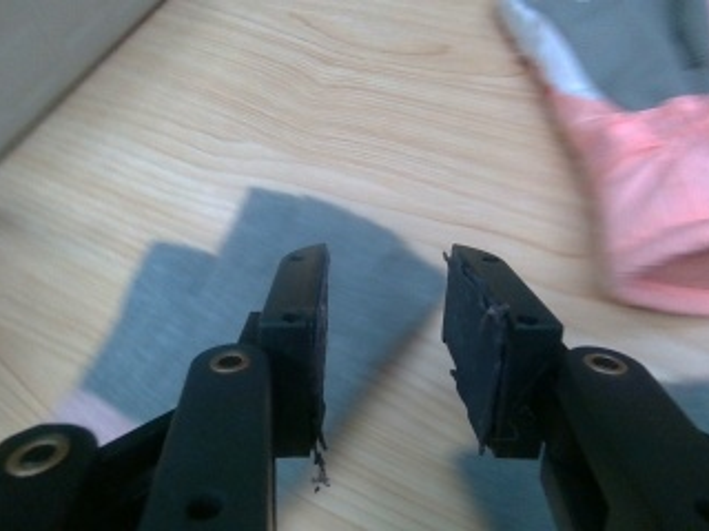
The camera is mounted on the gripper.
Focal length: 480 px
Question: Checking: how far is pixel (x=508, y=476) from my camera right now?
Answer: 14.8cm

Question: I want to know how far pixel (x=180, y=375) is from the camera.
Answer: 16.6cm

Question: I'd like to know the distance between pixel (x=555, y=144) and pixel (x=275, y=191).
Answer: 12.3cm

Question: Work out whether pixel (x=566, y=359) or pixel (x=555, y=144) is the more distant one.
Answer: pixel (x=555, y=144)

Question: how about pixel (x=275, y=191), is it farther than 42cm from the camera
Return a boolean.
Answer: false

